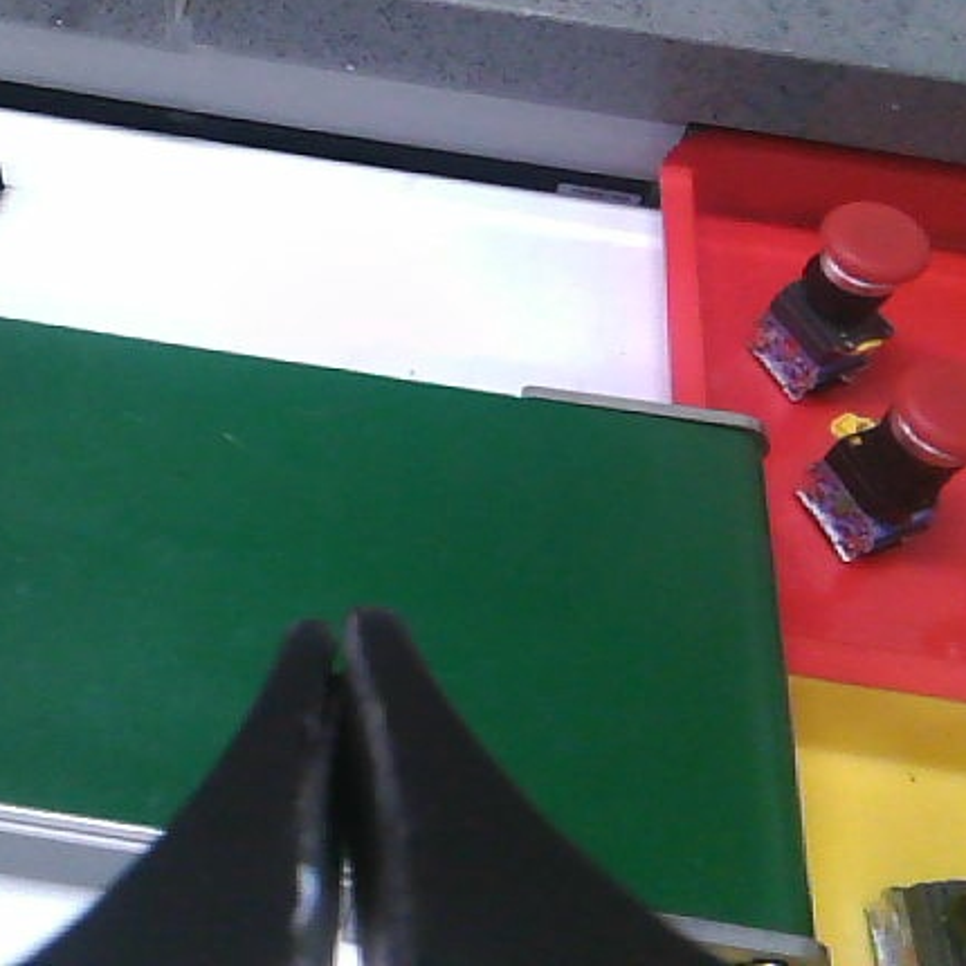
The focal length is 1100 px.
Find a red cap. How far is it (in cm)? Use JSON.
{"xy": [955, 416], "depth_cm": 34.8}
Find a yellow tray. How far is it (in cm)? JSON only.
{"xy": [919, 785], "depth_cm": 35.4}
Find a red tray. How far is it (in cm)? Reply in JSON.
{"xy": [940, 616], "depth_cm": 38.9}
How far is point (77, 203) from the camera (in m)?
0.488
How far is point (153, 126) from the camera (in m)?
0.523
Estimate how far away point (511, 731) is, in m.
0.288
